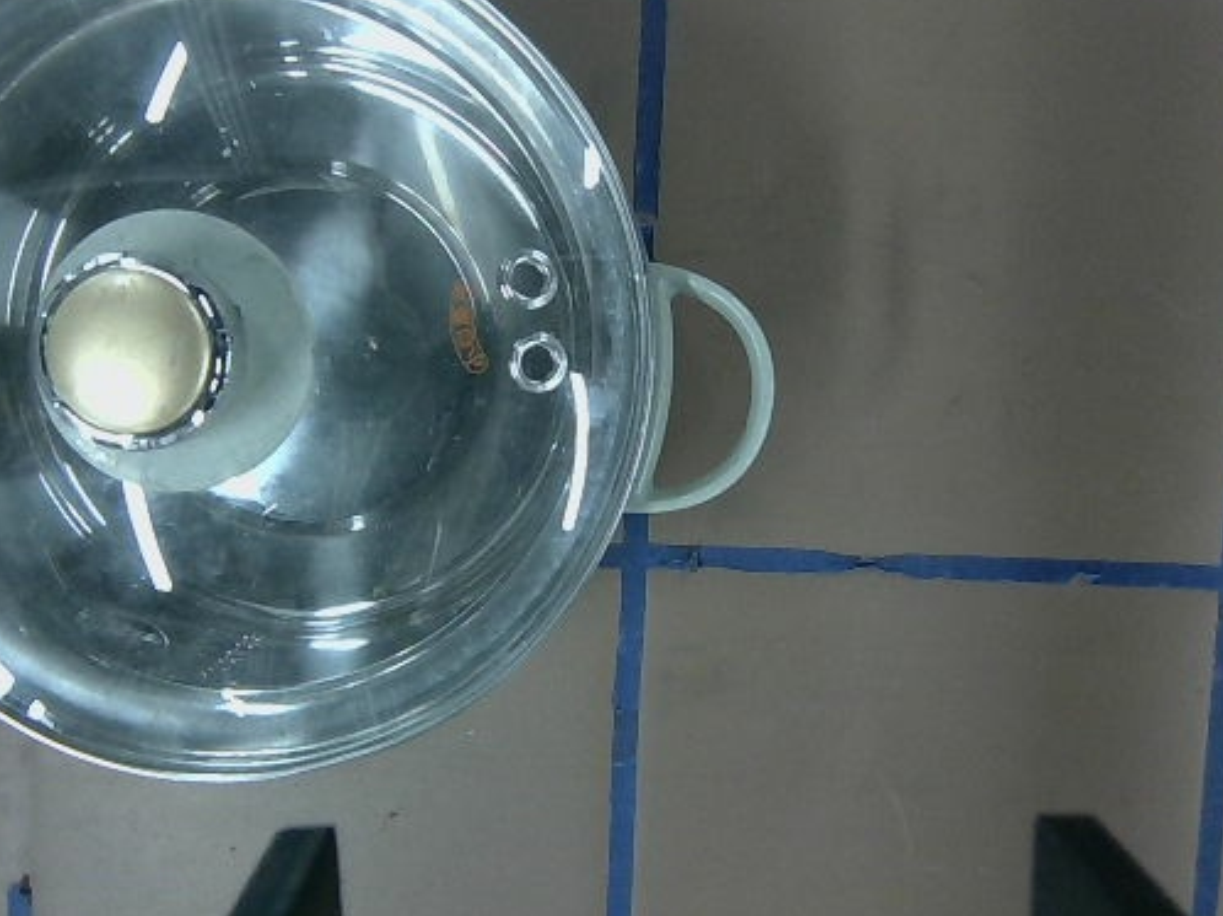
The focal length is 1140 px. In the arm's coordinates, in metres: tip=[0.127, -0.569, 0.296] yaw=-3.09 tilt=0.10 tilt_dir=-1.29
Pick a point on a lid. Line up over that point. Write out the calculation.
Lid: at (234, 337)
Going straight down, the gripper lands at: (645, 583)
Error right in the image ≈ -0.098 m
Error up in the image ≈ 0.083 m
Image right, in the arm's axes = (cos(yaw), sin(yaw)) = (cos(-3.09), sin(-3.09)) = (-0.999, -0.052)
Image up, in the arm's axes = (-sin(yaw), cos(yaw)) = (0.052, -0.999)
Move = error right × image right + error up × image up = -0.098 × (-0.999, -0.052) + 0.083 × (0.052, -0.999) = (0.102, -0.078) m
Target = tip + move = (0.127, -0.569) + (0.102, -0.078) = (0.229, -0.647) m
Distance to move = √(0.102² + (-0.078)²) = 0.128 m
Already lined up (within 0.02 m)? 0.128 ≥ 0.02, so no
